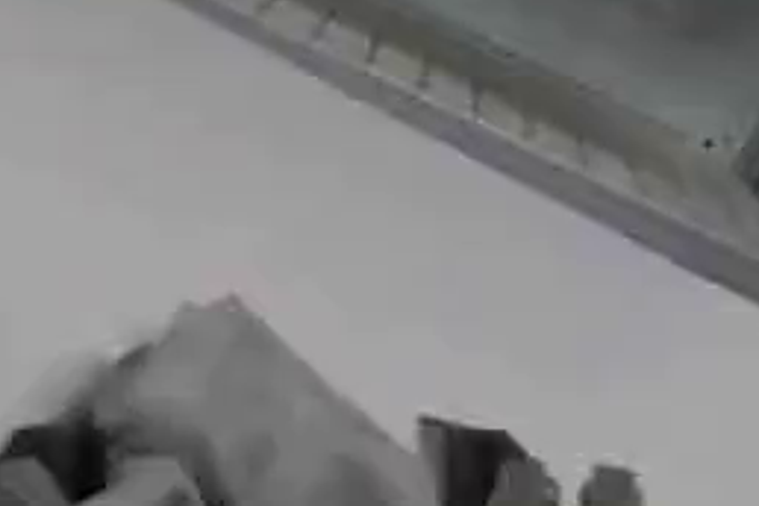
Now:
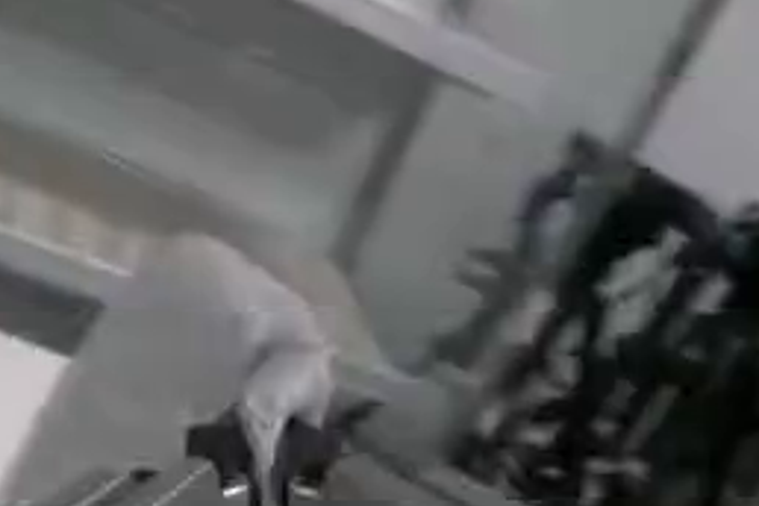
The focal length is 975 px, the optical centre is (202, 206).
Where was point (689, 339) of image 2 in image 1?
out of view
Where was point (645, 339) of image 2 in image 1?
out of view
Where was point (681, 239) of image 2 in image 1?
out of view
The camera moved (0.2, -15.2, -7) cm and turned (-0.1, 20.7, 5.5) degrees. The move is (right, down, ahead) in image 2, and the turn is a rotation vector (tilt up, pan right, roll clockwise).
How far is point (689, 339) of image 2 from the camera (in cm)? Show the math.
Match in image 1: out of view, so can't triangulate
Estimated depth ≈ 132.8 cm
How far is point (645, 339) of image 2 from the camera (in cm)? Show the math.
Match in image 1: out of view, so can't triangulate
Estimated depth ≈ 115.0 cm
